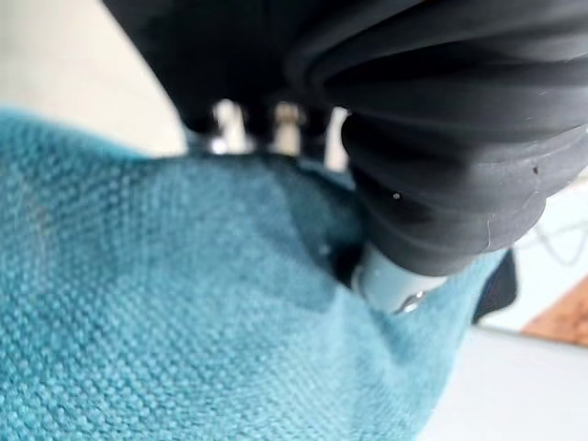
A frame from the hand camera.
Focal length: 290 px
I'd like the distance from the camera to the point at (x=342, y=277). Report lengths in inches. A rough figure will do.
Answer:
4
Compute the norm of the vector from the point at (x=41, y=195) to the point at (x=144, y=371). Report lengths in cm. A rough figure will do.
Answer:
5
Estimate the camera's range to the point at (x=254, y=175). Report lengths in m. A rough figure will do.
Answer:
0.09
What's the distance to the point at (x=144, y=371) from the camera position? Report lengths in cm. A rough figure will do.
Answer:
7
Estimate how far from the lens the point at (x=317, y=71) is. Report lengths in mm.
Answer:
66
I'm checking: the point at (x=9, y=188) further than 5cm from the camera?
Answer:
yes
